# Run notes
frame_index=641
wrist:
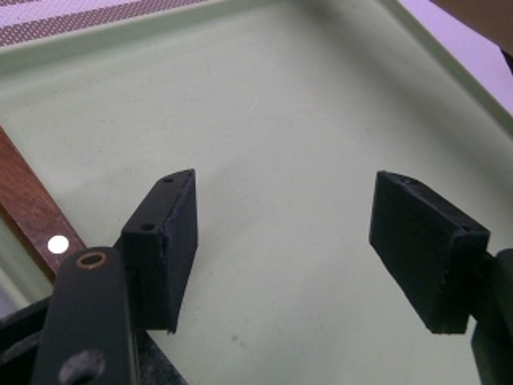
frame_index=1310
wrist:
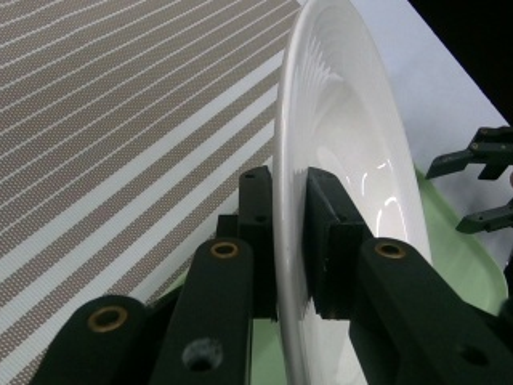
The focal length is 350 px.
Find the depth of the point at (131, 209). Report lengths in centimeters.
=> 24.0 cm
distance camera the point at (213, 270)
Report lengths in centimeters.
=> 6.8 cm
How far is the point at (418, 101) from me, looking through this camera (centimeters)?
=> 41.0 cm
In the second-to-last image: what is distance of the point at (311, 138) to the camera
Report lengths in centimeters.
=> 20.0 cm
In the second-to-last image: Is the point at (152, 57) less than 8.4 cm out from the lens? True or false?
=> False
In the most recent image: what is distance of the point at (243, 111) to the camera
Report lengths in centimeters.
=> 30.2 cm
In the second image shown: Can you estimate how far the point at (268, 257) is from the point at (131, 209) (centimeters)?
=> 18.1 cm
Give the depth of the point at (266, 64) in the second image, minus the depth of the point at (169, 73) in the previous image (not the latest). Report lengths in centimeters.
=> 15.3 cm
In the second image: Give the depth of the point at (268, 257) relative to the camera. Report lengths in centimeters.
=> 8.2 cm
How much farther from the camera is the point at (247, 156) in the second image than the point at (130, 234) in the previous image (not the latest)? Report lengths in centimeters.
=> 22.2 cm
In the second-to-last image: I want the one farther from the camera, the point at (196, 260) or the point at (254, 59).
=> The point at (254, 59)
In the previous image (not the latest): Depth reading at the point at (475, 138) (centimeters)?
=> 29.6 cm
